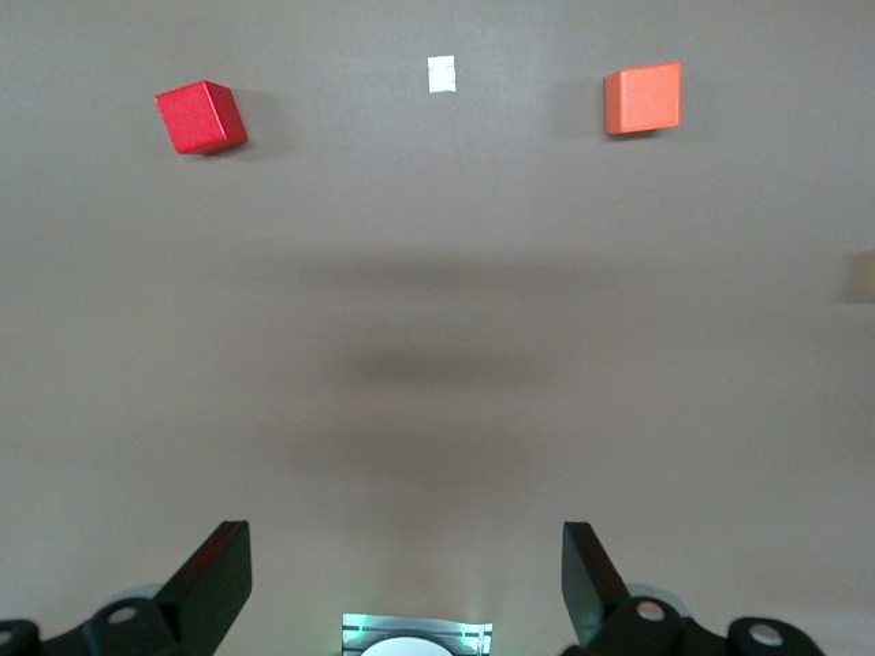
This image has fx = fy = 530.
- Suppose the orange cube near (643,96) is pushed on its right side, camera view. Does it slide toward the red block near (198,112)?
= yes
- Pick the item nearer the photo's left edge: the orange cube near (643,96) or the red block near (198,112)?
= the red block
